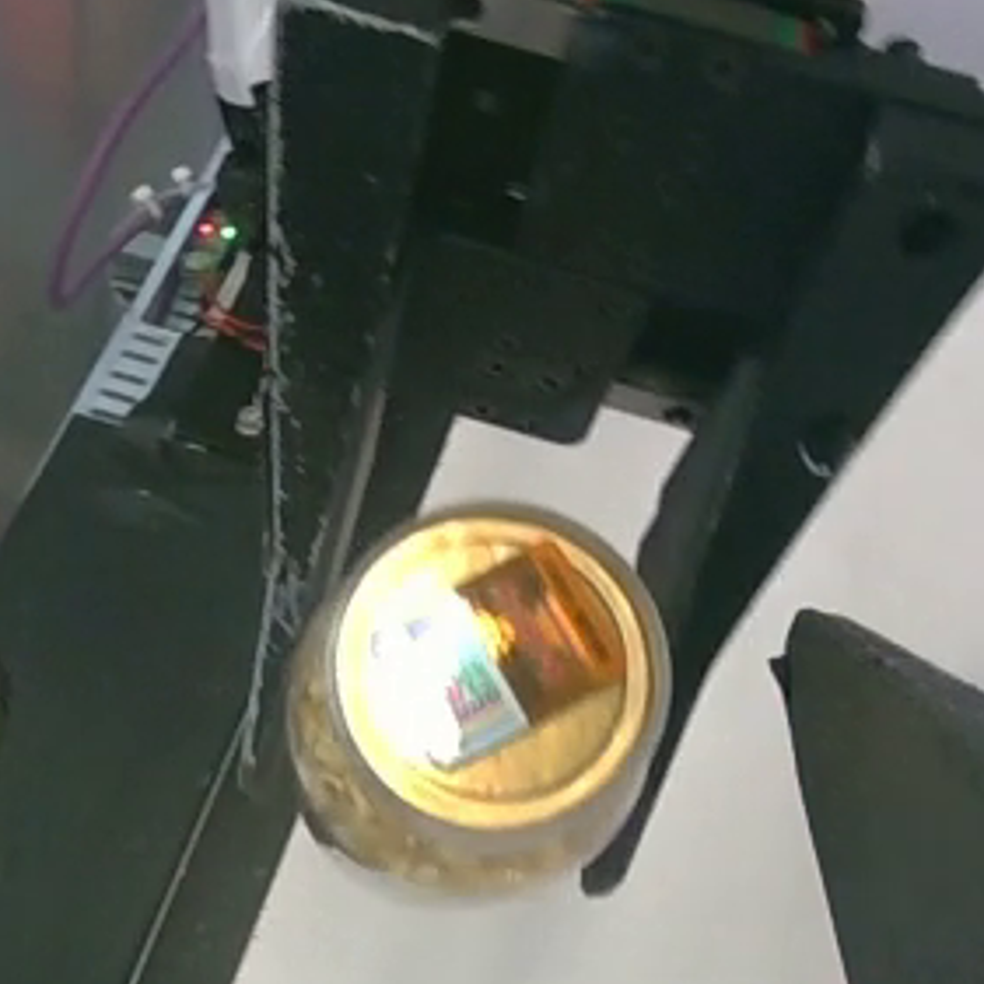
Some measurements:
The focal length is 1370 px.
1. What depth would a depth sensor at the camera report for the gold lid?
roughly 15.0 cm
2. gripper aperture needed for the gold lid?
roughly 3.7 cm
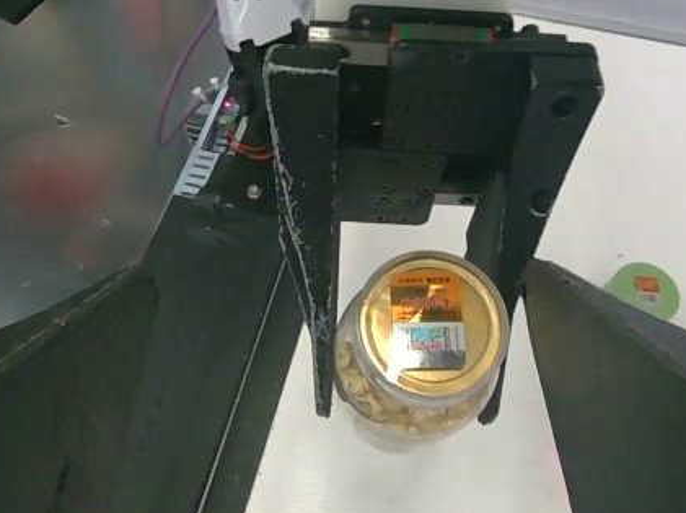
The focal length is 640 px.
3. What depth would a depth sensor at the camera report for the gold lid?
roughly 16.3 cm
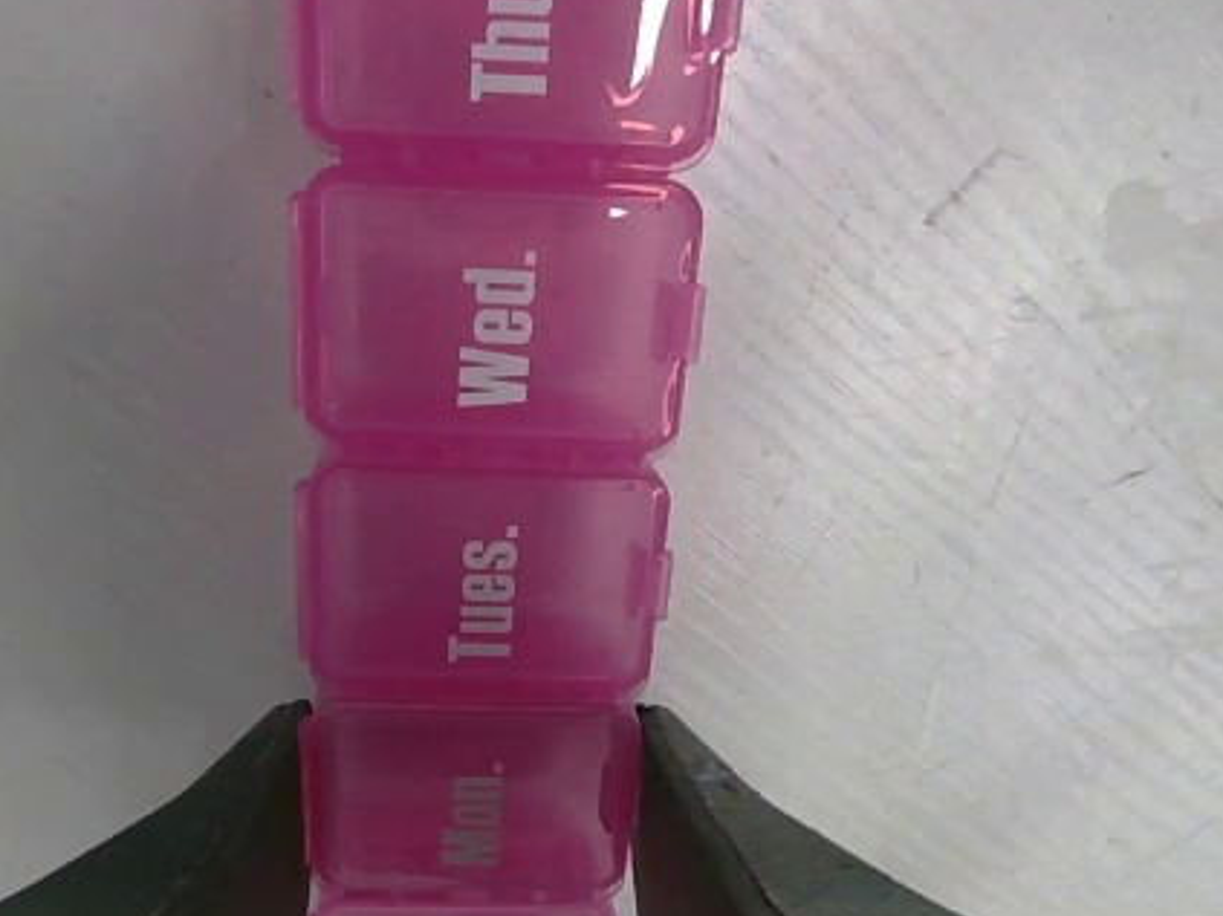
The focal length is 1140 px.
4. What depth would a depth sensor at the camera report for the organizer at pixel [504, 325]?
roughly 10.9 cm
